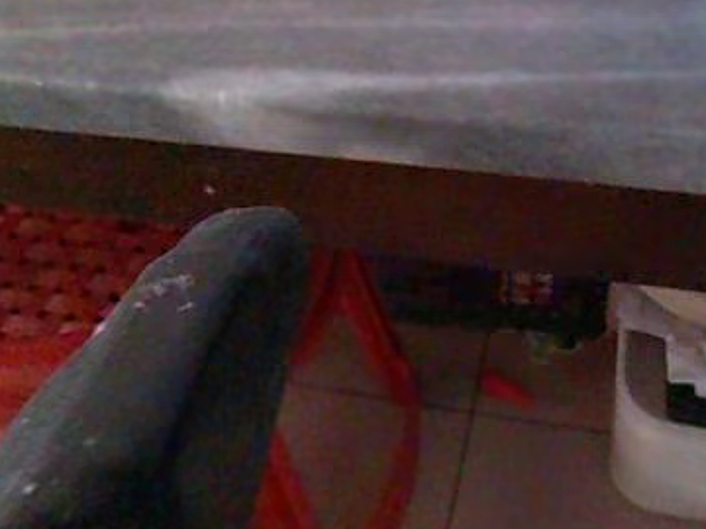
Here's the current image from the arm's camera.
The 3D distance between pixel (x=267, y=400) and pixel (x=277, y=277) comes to 0.5 in.
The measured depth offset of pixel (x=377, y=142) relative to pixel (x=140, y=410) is 4.2 in.
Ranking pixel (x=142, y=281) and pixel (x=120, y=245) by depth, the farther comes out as pixel (x=120, y=245).
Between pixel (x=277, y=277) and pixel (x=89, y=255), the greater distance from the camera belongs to pixel (x=89, y=255).
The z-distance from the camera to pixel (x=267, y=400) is 3.5 in.
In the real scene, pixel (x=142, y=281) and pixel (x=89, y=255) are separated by 15.7 in, point to point.
